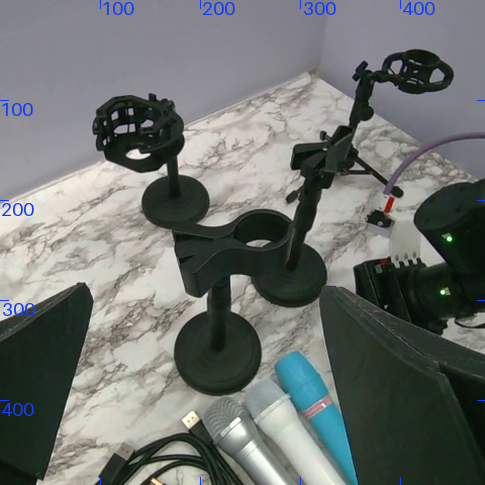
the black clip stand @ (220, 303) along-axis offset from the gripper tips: 12.0 cm
